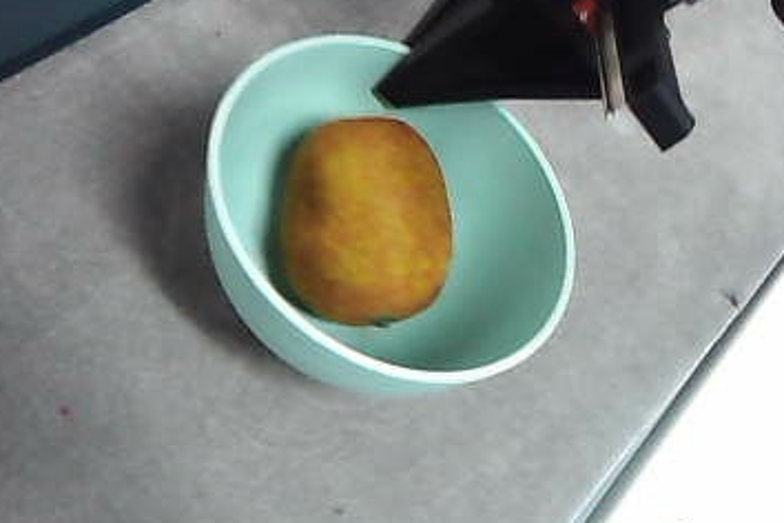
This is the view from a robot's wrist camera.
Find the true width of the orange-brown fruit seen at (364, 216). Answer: ~2.4 in
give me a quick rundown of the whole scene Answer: A mint-green bowl with a pale rim sits on a grey surface, with a rounded orange-brown fruit-like object inside it. Part of a gripper comes in from the top of the frame. There's a bright white area at the lower right.
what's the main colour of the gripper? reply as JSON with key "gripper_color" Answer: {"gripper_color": "black"}
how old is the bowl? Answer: I can't tell the bowl's age from a photo.
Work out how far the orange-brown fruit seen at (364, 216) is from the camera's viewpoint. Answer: ~12.6 in
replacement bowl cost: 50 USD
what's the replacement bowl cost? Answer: 50 USD
